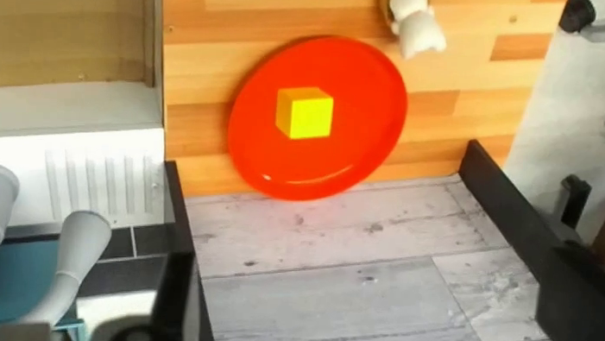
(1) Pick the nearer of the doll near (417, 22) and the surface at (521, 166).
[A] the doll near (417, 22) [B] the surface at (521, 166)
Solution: A
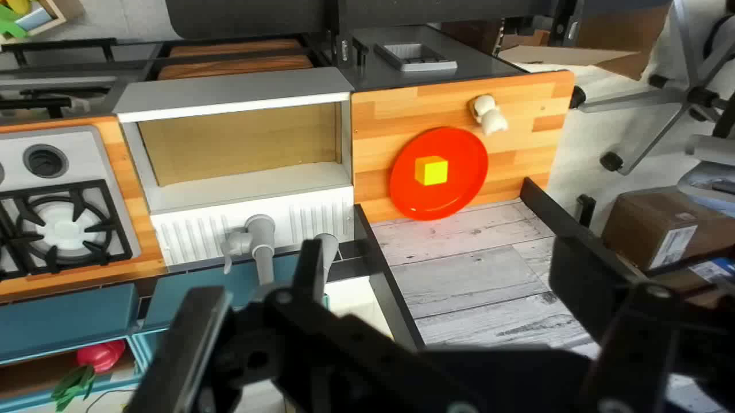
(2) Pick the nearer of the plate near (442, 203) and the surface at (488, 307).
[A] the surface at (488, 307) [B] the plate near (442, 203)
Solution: A
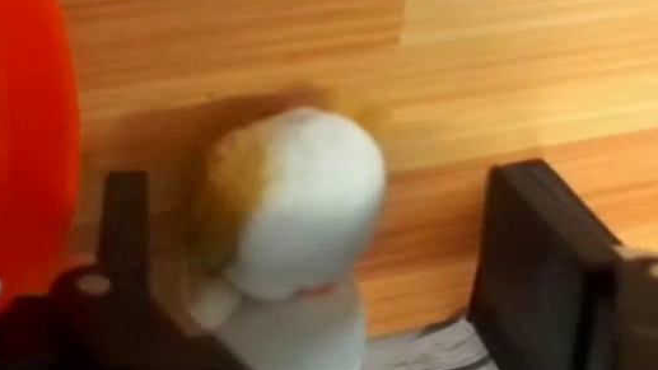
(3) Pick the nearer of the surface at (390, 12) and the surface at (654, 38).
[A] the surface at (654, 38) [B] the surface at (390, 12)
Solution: B
